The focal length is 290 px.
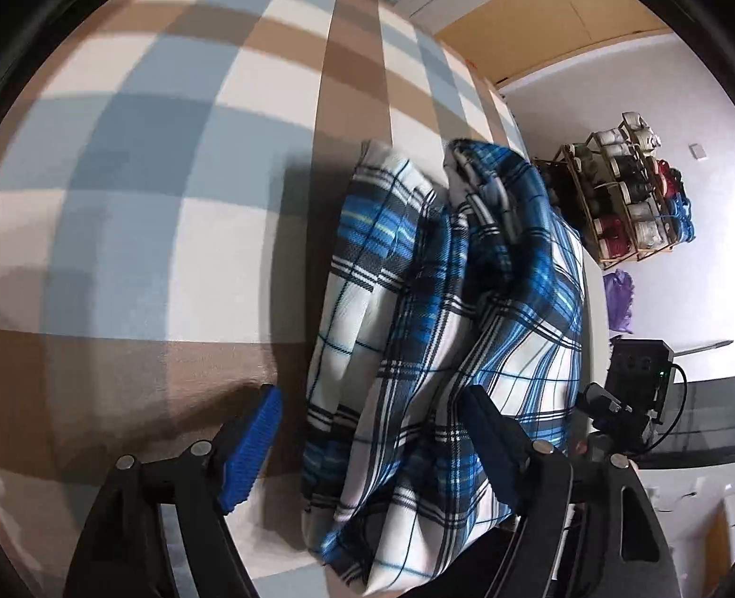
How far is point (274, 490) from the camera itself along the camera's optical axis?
113mm

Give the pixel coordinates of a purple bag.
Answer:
[619,299]

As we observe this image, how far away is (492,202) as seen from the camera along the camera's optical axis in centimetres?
14.1

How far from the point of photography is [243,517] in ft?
0.328

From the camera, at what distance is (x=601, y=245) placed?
1.031 meters

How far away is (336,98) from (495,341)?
0.195m

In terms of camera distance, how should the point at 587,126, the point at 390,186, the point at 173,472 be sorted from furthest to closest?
the point at 587,126 > the point at 390,186 > the point at 173,472

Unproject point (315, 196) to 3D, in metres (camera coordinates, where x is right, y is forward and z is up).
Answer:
(-0.029, 0.156, 0.058)

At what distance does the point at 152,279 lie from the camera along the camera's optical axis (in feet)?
0.316

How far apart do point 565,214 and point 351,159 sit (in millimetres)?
1502

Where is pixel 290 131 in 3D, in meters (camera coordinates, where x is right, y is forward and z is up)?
(-0.046, 0.152, 0.102)

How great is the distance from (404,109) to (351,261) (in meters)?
0.199

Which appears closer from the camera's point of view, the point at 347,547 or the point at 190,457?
the point at 190,457

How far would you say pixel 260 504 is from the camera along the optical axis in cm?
10.7

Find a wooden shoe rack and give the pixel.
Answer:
(627, 195)

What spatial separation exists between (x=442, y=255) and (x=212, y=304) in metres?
0.101

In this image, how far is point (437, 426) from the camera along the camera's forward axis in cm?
10.9

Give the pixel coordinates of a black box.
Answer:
(641, 370)

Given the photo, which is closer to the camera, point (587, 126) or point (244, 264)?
point (244, 264)

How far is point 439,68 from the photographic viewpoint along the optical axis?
30.5 cm
